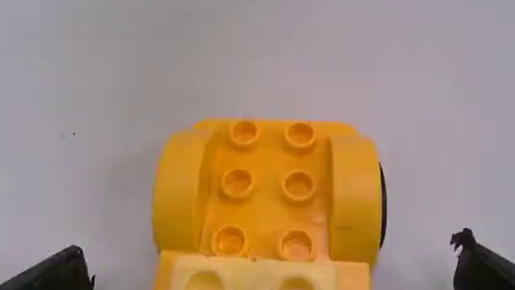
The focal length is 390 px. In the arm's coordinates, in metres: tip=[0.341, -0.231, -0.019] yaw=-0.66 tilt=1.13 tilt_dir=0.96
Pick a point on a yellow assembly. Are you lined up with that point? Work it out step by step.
Yellow assembly: at (269, 215)
Spot straight below the gripper: (272, 265)
Offset right in the picture: about -0.001 m
Offset up in the picture: about 0.012 m
Picture right, in the arm's axes = (cos(yaw), sin(yaw)) = (cos(-0.66), sin(-0.66)) = (0.790, -0.613)
Picture up, in the arm's axes = (-sin(yaw), cos(yaw)) = (0.613, 0.790)
Move = offset right * picture right + offset up * picture up = -0.001 * (0.790, -0.613) + 0.012 * (0.613, 0.790) = (0.007, 0.010) m
New position = tip + move = (0.341, -0.231) + (0.007, 0.010) = (0.348, -0.221) m
Length of the move = sqrt(0.007^2 + 0.010^2) = 0.012 m
Lined up (within 0.02 m)? 0.012 < 0.02, so yes
